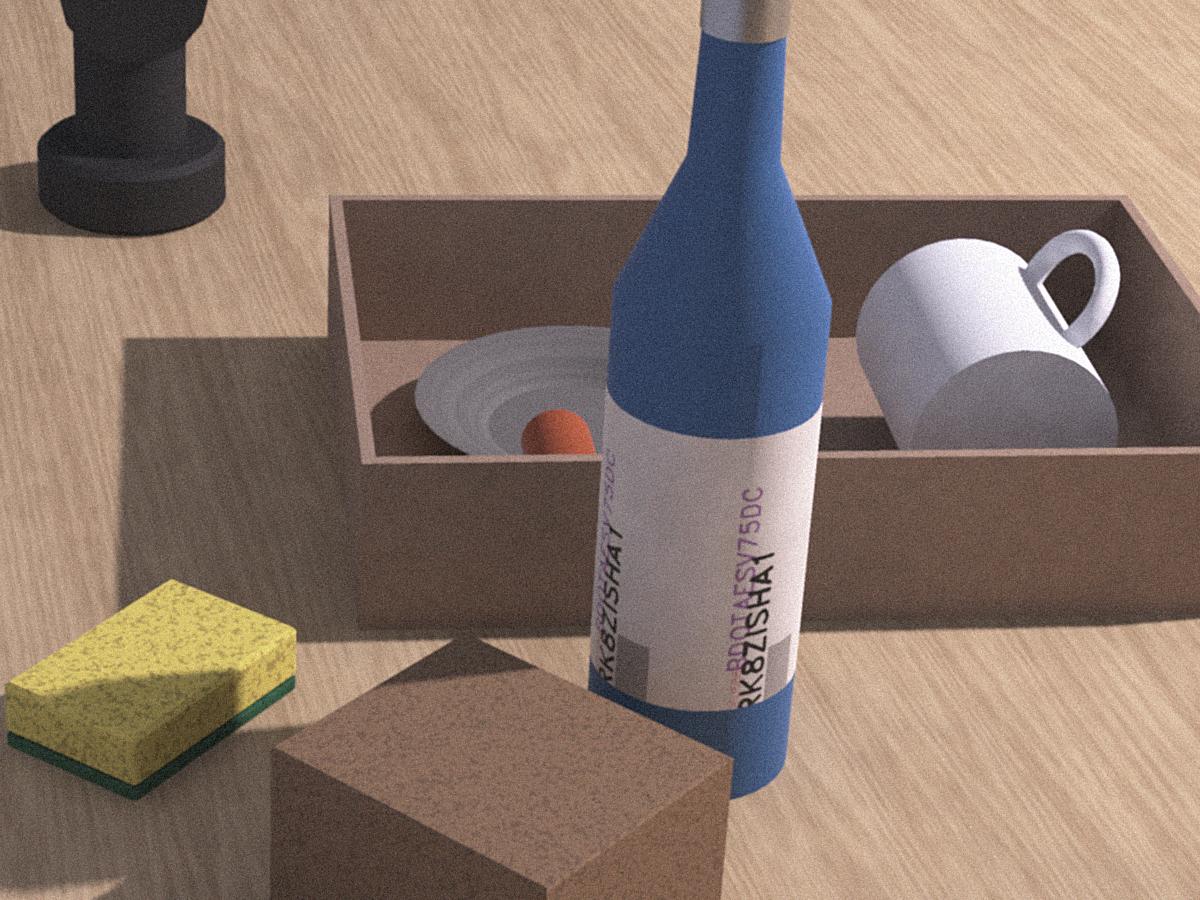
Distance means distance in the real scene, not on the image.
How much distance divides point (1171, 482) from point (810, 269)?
250mm

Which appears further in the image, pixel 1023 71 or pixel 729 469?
pixel 1023 71

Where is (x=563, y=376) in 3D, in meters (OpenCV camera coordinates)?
(-0.017, -0.034, 1.360)

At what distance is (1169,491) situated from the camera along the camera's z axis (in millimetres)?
1191

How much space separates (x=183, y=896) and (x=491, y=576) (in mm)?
211

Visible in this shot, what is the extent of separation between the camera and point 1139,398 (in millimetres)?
1386

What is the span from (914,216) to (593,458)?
313mm

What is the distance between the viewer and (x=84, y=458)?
1.286m

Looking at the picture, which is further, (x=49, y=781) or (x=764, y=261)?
(x=49, y=781)

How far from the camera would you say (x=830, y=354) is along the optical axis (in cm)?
141.1

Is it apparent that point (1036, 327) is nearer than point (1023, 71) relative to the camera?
Yes

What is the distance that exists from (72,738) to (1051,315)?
1.516 ft

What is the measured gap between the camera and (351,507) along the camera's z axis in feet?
3.980

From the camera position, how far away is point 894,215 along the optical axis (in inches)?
55.14

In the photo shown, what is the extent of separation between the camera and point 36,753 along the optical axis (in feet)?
3.543

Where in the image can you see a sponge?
(150, 689)

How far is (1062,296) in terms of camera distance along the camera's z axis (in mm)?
1433

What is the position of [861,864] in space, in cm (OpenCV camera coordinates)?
(9.3, 14.7, 105.3)
